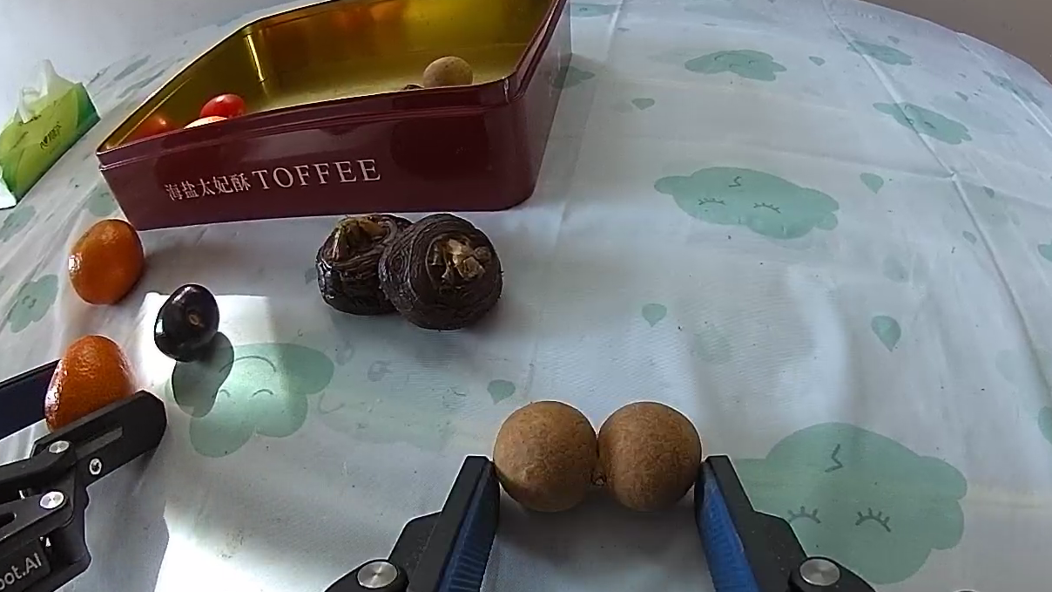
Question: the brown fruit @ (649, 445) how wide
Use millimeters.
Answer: Around 22 mm, I'd say.

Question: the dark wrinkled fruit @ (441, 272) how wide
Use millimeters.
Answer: Around 34 mm, I'd say.

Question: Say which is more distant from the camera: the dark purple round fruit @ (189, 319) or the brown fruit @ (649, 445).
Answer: That's the dark purple round fruit.

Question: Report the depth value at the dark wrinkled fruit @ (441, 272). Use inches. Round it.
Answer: The depth is 6 in.

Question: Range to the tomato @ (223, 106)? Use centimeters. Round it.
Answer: Maybe 24 cm.

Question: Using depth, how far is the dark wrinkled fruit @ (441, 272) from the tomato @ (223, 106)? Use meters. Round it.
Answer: I'd say 0.23 m.

